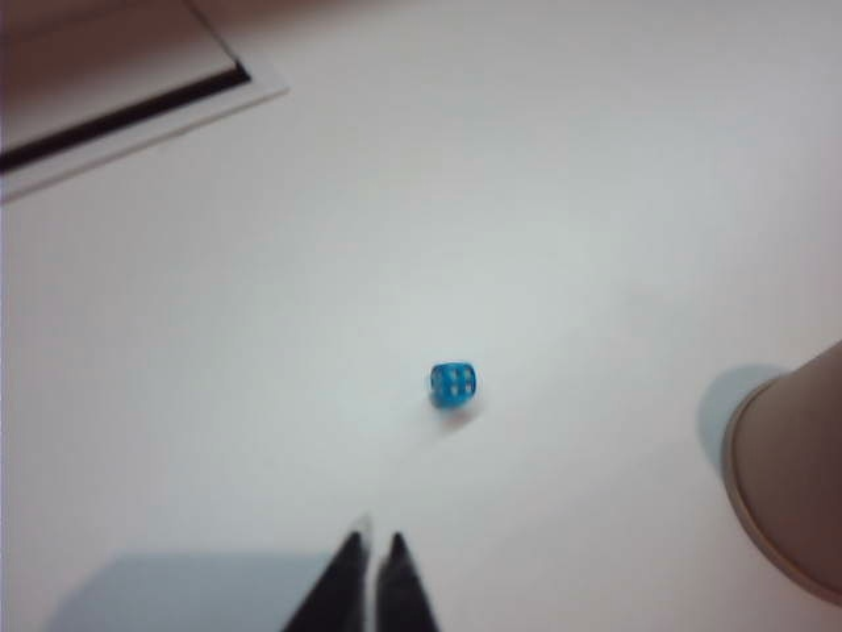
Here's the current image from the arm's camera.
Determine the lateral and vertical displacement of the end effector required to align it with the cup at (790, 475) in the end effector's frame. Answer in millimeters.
Move the gripper 107 mm right and 38 mm down.
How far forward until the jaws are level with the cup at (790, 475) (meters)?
0.059 m more.
